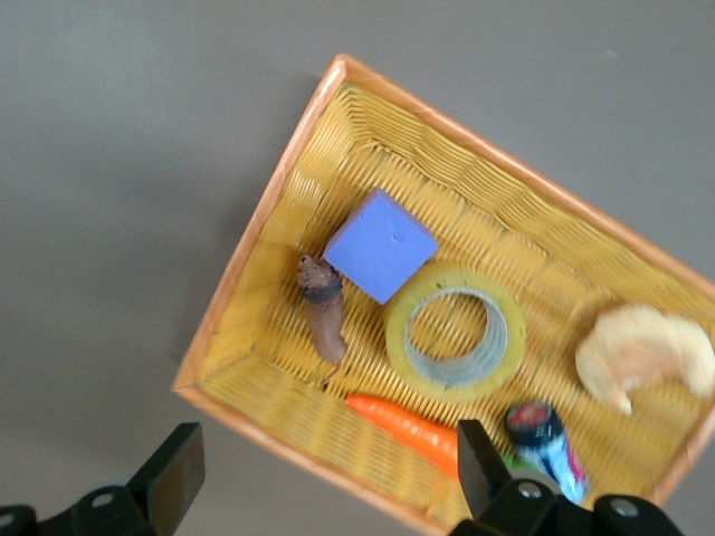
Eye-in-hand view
Q: Tapping the tape on its right edge sends it which way, away from the centre or toward the centre of the image?
A: toward the centre
Q: From the camera's perspective, if the gripper moves sideways to knock the carrot aside, is the gripper side farthest from the carrot its right or left?
A: left
Q: Which side, left or right, should the arm veer to avoid clipping the yellow wicker tray near (x=499, y=220)?
A: left
Q: If a waterline drawn on the image rose steadily from its bottom edge, which of the tape or the purple cube near (x=381, y=246) would it reach first?
A: the tape
